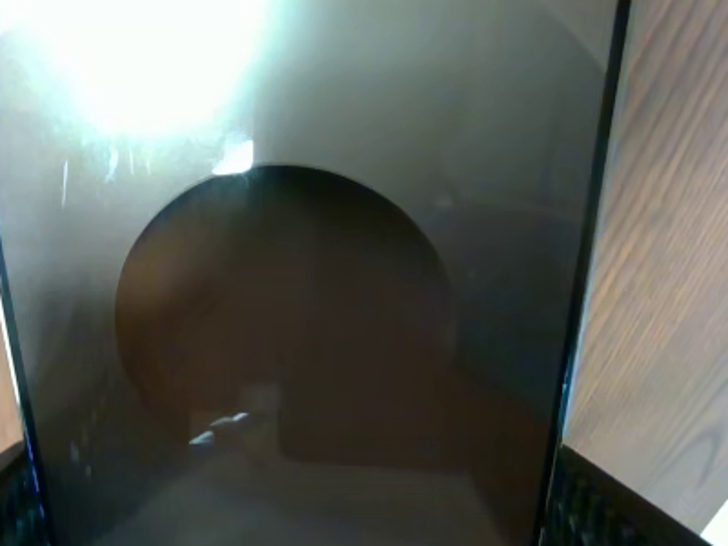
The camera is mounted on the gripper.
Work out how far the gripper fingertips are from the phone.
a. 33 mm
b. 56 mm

b

